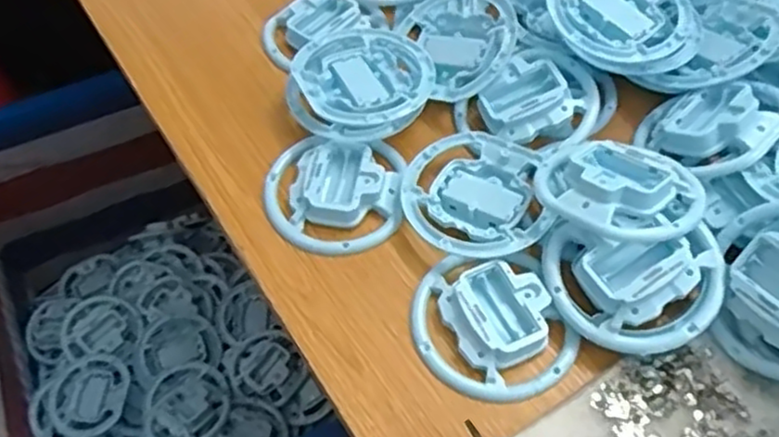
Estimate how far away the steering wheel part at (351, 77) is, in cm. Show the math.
Endpoints: (287, 84), (434, 84)
Physical size ≈ 11.1 cm
Size in the image = 434 − 287 = 147 px
Focal length ≈ 700 px
Distance from the camera = focal length × physical size ÷ size in the image = 700 × 11.1 ÷ 147 = 52.9 cm
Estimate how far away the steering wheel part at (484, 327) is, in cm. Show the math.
Endpoints: (412, 337), (580, 337)
Physical size ≈ 10.5 cm
Size in the image = 580 − 412 = 168 px
Distance from the camera = focal length × physical size ÷ size in the image = 700 × 10.5 ÷ 168 = 43.8 cm
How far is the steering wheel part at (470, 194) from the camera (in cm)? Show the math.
Endpoints: (404, 214), (555, 215)
Physical size ≈ 10.4 cm
Size in the image = √((555 − 404)² + (215 − 214)²) = 151 px
Distance from the camera = focal length × physical size ÷ size in the image = 700 × 10.4 ÷ 151 = 48.2 cm
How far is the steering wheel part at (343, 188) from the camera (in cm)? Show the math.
Endpoints: (263, 195), (400, 195)
Physical size ≈ 9.6 cm
Size in the image = 400 − 263 = 137 px
Distance from the camera = focal length × physical size ÷ size in the image = 700 × 9.6 ÷ 137 = 49.1 cm
